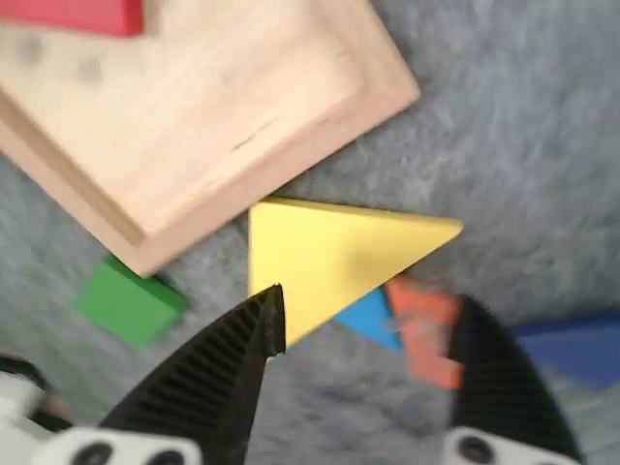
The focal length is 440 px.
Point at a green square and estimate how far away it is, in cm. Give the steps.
Position in the image: (134, 307)
Opposite edges: (89, 280), (169, 326)
Apparent size = √((169 - 89)² + (326 - 280)²) = 92 px
True size ≈ 3.6 cm
Distance = focal length · true size / apparent size = 440 · 3.6 / 92 = 17.2 cm
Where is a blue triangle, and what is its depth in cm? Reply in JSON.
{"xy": [366, 317], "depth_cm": 16.5}
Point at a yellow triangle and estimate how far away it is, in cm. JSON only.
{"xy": [327, 252], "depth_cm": 14.9}
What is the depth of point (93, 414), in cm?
23.9
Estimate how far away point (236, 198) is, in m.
0.143
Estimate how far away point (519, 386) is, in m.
0.089
